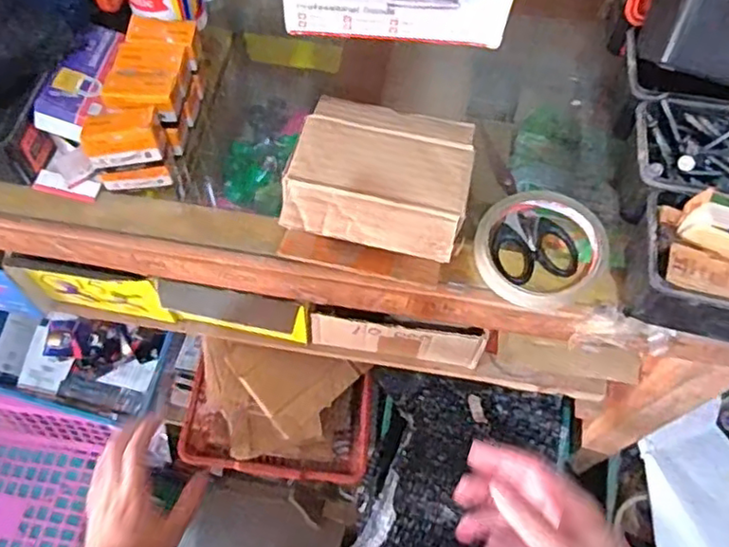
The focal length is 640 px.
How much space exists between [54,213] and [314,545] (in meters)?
1.081

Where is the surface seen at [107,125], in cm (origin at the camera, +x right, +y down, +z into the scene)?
(-18.1, -10.4, 43.1)

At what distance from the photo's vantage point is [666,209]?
0.424 meters

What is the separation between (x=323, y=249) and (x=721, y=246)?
0.255 meters

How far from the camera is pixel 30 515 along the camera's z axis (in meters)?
1.025

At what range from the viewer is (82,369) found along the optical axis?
2.999 feet

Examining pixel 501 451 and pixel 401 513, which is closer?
pixel 501 451

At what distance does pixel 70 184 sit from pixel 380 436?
0.491 m

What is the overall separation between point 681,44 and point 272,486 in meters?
1.193

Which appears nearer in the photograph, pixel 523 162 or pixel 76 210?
pixel 76 210

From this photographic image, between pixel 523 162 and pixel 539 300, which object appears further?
pixel 523 162

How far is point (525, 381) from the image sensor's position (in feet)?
2.410

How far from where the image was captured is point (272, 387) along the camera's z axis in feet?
2.537

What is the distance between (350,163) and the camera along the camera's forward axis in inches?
16.76

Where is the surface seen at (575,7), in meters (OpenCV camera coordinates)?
(0.214, -0.272, 0.641)

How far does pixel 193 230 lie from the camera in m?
0.489

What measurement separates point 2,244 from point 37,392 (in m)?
0.505

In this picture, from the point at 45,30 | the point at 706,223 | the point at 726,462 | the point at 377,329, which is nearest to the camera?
the point at 706,223

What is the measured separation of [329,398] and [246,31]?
465 millimetres

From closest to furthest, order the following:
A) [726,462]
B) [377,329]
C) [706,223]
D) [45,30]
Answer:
[706,223] → [45,30] → [377,329] → [726,462]

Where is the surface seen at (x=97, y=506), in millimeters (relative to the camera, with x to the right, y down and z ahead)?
(-227, 196, 539)

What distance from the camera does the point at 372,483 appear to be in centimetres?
75.7

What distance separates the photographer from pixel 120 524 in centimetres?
51.8
